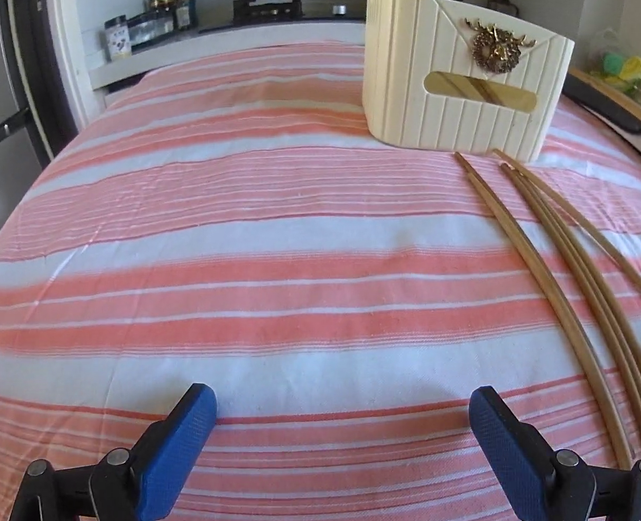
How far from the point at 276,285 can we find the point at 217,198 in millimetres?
82

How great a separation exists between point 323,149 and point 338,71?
0.820ft

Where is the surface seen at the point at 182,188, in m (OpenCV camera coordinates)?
(-0.094, -0.051, 0.205)

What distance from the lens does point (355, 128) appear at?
0.851 feet

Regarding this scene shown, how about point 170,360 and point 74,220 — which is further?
point 74,220

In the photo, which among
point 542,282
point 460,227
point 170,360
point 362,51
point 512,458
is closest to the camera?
point 512,458

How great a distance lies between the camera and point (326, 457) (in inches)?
3.73

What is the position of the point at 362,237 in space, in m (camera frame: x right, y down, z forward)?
(0.021, -0.012, 0.167)

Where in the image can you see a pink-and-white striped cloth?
(249, 276)

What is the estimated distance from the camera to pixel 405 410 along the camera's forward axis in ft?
0.347

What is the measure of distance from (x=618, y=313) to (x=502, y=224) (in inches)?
3.56

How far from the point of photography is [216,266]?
15.5 cm

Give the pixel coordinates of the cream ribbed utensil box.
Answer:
[460, 91]

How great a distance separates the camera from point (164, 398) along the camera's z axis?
10.9 centimetres

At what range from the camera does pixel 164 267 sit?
0.156 metres

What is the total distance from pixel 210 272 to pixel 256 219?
42 millimetres

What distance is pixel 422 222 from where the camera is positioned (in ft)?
0.574

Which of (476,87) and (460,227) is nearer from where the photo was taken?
(460,227)

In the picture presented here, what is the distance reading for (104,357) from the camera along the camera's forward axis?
120 mm
